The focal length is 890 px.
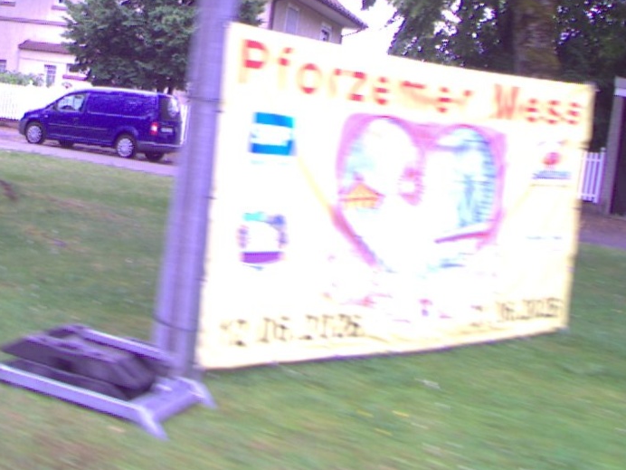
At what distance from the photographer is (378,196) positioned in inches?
219

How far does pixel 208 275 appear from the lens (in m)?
4.74

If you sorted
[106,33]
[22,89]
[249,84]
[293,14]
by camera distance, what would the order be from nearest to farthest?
[249,84] < [106,33] < [22,89] < [293,14]

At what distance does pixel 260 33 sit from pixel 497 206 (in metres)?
2.44

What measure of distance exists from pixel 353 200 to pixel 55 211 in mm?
5420

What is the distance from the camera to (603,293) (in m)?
9.51

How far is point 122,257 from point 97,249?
15.8 inches

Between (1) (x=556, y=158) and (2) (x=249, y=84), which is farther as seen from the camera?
(1) (x=556, y=158)

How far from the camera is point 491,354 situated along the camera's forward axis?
625 centimetres

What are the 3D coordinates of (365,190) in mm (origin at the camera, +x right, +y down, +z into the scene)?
(303, -260, 5468)

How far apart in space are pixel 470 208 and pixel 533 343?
1132mm

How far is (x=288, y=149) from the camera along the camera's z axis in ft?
16.4

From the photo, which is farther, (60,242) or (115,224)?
(115,224)

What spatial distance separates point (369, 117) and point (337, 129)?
294 mm

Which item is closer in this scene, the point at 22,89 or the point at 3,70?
the point at 22,89

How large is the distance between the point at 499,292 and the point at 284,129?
2314 millimetres

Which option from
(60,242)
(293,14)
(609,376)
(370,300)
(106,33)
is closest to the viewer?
(370,300)

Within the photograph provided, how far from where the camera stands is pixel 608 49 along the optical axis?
2710cm

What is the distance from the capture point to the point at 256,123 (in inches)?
189

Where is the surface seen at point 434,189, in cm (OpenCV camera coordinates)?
(77, -29, 598)

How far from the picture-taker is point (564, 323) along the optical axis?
7.12 metres

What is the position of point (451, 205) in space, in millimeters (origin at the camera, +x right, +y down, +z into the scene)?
(888, -201, 6086)

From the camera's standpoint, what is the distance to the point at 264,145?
16.0 ft
